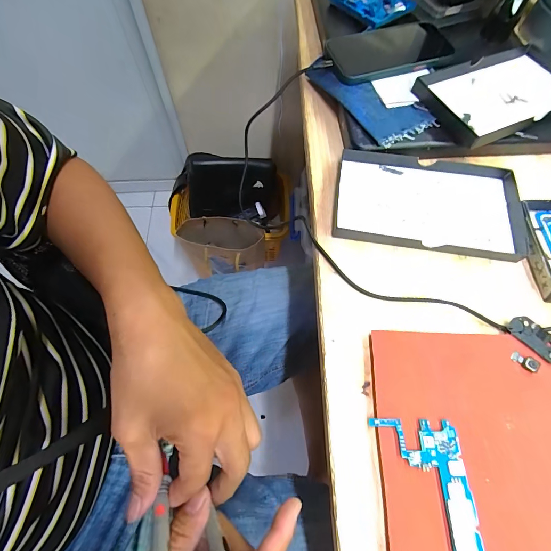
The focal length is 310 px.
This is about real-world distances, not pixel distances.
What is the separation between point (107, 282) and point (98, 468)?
23.3cm

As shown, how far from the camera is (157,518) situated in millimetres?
192

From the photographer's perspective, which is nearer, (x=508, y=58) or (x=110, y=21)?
(x=508, y=58)

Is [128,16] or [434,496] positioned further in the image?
[128,16]

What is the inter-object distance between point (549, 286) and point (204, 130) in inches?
38.78

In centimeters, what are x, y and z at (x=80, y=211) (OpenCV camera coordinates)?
(-16.0, -5.2, 25.8)

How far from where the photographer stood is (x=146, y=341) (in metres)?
0.20

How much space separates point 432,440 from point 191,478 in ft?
0.54

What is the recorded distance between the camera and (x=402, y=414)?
0.23 metres

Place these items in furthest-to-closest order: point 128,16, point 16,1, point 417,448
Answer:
point 16,1 → point 128,16 → point 417,448

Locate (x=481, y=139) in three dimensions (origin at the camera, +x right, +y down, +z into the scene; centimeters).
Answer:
(20.7, -13.7, 31.7)

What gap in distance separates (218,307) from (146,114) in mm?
881

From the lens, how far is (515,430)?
229mm

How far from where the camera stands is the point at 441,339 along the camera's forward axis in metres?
0.26

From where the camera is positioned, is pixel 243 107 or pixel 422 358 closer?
pixel 422 358

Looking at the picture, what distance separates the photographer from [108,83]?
997mm

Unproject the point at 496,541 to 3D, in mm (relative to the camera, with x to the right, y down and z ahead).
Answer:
(141, 169, 200)

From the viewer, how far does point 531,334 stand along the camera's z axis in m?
0.26

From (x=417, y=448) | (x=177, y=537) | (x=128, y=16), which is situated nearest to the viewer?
(x=177, y=537)

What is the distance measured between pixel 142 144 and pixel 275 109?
23.17 inches

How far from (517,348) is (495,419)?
0.06 metres

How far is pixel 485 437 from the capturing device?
22.6 centimetres

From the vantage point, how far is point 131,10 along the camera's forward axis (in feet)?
2.50
